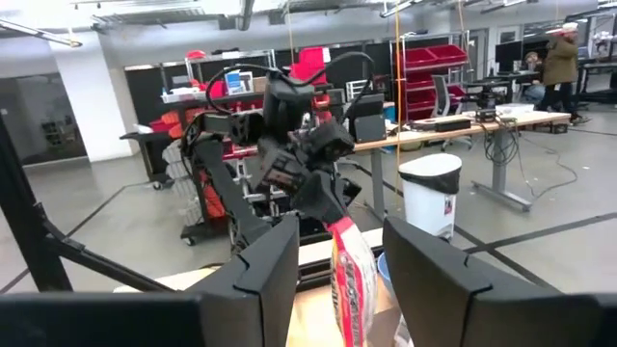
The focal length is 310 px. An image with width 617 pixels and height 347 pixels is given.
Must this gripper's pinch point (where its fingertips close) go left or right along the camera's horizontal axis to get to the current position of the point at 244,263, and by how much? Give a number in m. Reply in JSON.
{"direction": "left", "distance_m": 0.025}

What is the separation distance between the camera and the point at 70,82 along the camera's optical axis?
4.614 meters

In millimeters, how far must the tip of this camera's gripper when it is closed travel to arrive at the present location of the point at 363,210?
2888

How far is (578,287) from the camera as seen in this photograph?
1725 mm

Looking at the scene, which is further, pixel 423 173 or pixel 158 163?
pixel 158 163

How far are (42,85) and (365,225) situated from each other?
16.883 feet

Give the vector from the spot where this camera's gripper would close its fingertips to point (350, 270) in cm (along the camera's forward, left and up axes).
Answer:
(21.0, -3.1, -7.9)

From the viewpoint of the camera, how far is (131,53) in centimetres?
475.0

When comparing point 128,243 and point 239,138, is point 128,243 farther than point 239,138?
Yes

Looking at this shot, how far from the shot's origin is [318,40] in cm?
503.3

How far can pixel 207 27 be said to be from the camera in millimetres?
4843

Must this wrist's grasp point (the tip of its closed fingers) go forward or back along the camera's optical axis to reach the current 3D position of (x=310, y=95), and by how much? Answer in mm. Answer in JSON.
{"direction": "forward", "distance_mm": 324}

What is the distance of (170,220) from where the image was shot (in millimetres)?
3122

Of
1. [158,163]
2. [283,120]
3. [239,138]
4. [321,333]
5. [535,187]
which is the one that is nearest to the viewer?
[283,120]

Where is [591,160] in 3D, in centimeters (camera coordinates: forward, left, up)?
(346.7, -317.5, 16.7)

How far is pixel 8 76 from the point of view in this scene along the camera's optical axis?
4460 mm

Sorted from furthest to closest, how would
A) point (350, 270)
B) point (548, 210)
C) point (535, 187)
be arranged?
1. point (535, 187)
2. point (548, 210)
3. point (350, 270)

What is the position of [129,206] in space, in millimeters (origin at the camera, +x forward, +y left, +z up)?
(3640, 2121, -371)

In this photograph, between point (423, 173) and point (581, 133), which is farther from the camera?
point (581, 133)

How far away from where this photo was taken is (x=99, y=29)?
461.3 cm

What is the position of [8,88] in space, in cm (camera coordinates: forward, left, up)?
(448.9, 439.1, 126.8)

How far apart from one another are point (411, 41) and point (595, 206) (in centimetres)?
355.3

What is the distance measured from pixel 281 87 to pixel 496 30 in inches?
232.18

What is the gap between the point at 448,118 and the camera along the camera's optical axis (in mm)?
2527

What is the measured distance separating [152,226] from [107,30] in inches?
137.14

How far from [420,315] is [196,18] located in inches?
219.13

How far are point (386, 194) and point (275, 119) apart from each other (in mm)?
2880
